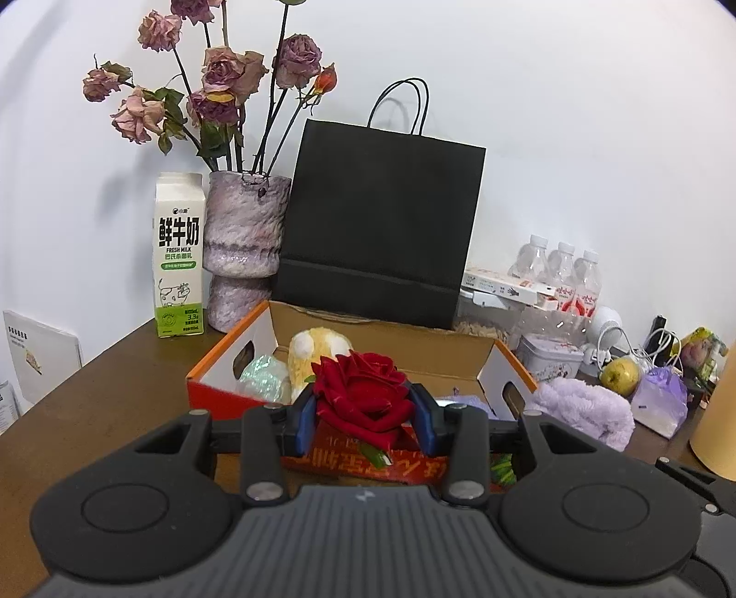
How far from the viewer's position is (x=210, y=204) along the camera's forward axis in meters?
0.429

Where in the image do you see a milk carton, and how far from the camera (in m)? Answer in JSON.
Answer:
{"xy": [178, 255], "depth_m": 0.412}

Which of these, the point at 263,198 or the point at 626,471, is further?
the point at 263,198

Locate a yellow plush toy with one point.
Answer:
(318, 352)

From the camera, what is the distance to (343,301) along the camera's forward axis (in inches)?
18.54

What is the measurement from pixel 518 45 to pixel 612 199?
1.130 feet

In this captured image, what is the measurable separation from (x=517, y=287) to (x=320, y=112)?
41.0 cm

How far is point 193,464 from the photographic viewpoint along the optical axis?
6.7 centimetres

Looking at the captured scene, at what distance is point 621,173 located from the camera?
0.504 metres

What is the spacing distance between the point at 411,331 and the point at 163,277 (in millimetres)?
345

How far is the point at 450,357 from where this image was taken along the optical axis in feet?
1.515

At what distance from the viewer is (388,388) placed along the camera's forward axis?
0.133 meters

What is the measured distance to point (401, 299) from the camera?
46.7 cm

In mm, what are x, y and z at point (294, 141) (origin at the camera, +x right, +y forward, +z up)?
(-117, 513, 273)

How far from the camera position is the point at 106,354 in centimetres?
35.2

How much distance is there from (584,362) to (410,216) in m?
0.454

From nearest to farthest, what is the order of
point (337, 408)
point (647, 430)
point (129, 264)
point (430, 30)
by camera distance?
point (337, 408), point (647, 430), point (430, 30), point (129, 264)

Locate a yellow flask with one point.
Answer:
[718, 414]

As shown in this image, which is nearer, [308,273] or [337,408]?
[337,408]

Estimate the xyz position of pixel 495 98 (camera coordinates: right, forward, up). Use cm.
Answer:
(22.4, 48.2, 35.8)

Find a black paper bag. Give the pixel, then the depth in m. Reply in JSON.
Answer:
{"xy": [382, 226], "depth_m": 0.444}

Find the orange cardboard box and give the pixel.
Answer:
[209,387]
